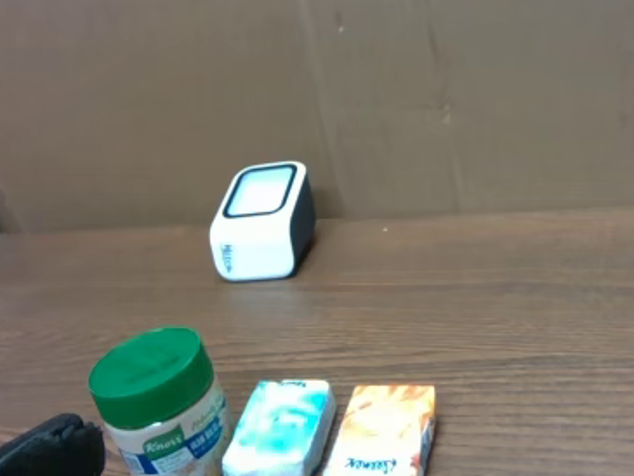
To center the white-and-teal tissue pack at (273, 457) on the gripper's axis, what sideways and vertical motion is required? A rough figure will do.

Left 7 centimetres, then down 18 centimetres.

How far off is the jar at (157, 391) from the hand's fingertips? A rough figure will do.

Approx. 25 centimetres.

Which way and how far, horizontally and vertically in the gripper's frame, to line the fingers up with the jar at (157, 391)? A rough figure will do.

Left 13 centimetres, then down 13 centimetres.

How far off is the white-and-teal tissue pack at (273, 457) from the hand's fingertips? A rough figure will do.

Approx. 25 centimetres.

